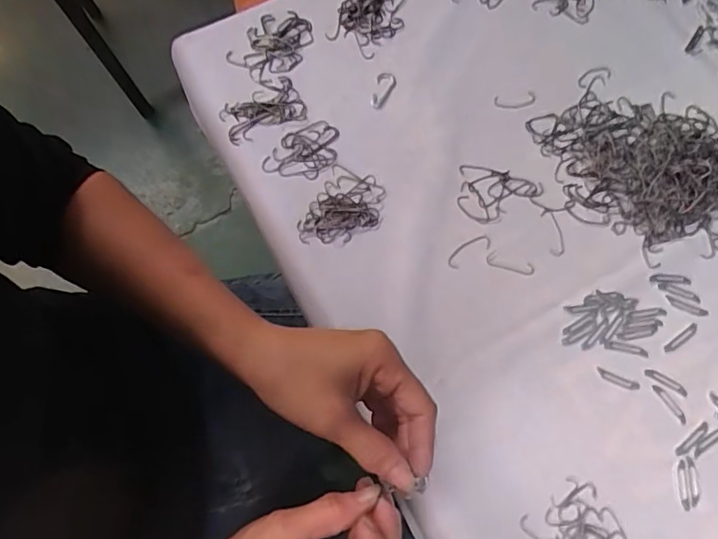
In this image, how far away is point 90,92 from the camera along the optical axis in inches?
57.71

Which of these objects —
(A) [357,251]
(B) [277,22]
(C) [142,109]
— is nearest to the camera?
(A) [357,251]

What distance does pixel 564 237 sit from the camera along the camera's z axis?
0.454 meters

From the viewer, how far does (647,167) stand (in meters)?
0.460

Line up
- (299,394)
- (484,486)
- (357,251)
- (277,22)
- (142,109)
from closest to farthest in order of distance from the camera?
(299,394) < (484,486) < (357,251) < (277,22) < (142,109)

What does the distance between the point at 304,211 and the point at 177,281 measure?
0.517 ft

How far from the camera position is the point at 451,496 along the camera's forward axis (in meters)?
0.399

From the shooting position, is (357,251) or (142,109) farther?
(142,109)

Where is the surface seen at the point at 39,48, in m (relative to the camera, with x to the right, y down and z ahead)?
(-0.848, -0.587, 1.464)

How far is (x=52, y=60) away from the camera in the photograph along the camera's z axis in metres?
1.470

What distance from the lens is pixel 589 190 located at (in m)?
0.462

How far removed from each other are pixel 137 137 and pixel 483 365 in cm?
126.0

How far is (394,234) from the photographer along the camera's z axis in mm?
454

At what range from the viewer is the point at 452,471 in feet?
1.323

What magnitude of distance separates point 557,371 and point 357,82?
30.3 centimetres

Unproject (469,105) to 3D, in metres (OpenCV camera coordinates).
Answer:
(0.099, -0.148, 0.493)

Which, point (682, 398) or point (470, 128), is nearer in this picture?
point (682, 398)

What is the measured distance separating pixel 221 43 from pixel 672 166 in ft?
1.350

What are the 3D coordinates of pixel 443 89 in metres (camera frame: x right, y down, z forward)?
(0.077, -0.164, 0.498)

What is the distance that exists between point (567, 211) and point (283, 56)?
0.941 feet

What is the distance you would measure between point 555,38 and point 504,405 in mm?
339

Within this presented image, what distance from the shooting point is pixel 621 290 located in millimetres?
435
